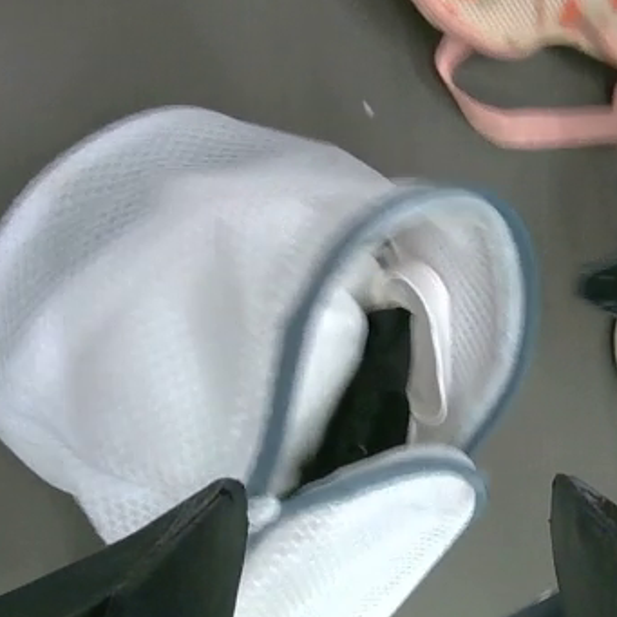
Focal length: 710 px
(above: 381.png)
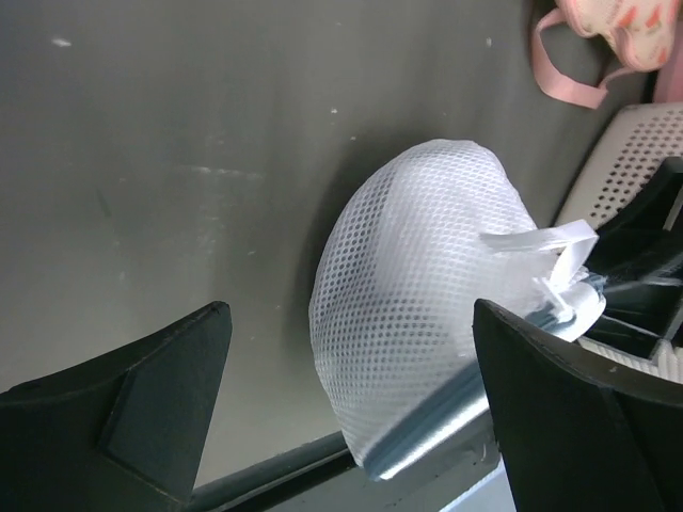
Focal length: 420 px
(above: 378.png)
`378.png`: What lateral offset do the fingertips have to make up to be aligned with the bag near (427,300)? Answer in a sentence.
The horizontal offset in the image from the tool tip to the bag near (427,300) is 0.035 metres to the right.
